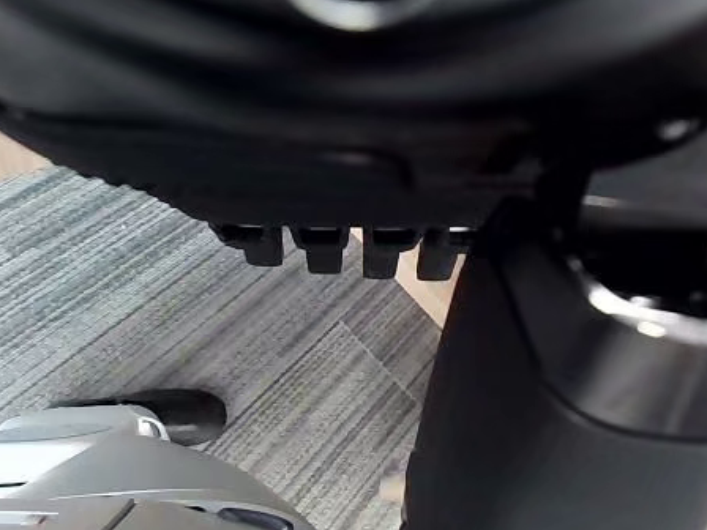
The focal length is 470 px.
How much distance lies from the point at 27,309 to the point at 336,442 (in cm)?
40.2

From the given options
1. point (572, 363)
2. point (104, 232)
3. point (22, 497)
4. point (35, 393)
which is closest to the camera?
point (572, 363)

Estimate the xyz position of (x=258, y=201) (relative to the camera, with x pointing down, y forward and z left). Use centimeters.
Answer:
(-0.9, 7.1, 1.4)

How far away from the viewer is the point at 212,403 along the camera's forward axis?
0.560 m

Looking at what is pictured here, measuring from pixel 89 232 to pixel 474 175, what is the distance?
63.8 centimetres

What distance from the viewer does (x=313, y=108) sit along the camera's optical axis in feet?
0.159

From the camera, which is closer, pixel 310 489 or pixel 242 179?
pixel 242 179

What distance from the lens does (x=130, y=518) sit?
107 mm

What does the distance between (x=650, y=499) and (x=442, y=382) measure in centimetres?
2.7

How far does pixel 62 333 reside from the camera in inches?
21.47

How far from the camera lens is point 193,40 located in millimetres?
45

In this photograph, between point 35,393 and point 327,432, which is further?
point 327,432

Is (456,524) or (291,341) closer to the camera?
(456,524)

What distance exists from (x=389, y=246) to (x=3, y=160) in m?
0.553

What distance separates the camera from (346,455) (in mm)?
605

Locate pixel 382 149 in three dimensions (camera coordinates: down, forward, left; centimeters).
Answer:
(-1.2, 5.2, -0.3)

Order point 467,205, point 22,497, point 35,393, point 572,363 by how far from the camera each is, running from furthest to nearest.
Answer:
1. point 35,393
2. point 22,497
3. point 467,205
4. point 572,363

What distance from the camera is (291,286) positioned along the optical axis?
25.88 inches

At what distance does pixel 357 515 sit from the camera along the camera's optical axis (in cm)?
58.5

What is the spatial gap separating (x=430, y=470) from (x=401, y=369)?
623mm

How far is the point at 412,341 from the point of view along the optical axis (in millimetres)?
694

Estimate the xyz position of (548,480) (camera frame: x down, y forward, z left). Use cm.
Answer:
(2.2, 4.6, -2.0)

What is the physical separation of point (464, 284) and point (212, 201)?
3.9 centimetres
